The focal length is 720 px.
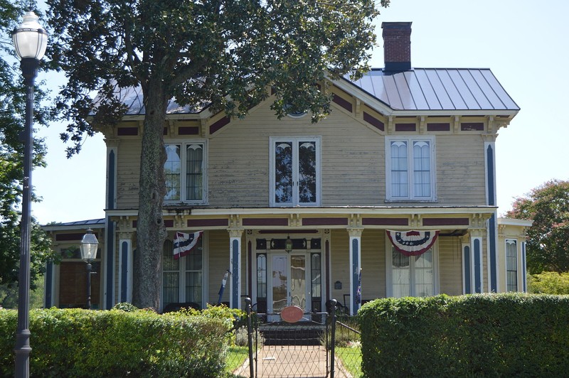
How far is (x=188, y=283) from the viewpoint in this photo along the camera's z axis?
22.2 metres

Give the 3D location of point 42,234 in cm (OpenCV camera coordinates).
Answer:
(-693, 129, 2061)

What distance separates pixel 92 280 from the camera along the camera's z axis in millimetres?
22531

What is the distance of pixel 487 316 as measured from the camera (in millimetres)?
11992

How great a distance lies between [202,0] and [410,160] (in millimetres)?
8270

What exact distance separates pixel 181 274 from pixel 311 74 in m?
8.03

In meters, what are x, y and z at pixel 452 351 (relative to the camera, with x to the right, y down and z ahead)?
(2.77, 2.68, 11.87)

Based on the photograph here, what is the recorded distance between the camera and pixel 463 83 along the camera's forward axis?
23844 millimetres

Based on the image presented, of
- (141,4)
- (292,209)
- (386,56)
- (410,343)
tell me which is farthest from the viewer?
(386,56)

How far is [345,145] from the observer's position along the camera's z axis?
72.0 ft

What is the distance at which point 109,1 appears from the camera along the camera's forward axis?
1711cm

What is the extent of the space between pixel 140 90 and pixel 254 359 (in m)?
12.0

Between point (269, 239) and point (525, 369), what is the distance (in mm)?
11420

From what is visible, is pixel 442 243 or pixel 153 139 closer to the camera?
pixel 153 139

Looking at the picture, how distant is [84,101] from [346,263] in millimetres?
9064

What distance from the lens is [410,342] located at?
38.7ft

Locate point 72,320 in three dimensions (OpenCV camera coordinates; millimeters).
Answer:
(-3342, 2084, 11383)

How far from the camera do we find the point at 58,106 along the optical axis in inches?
763

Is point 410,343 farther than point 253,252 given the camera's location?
No

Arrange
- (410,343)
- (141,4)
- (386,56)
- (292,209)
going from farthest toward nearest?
(386,56)
(292,209)
(141,4)
(410,343)

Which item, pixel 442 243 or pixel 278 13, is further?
pixel 442 243

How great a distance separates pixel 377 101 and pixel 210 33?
6.81 metres

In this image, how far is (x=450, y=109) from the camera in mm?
21609
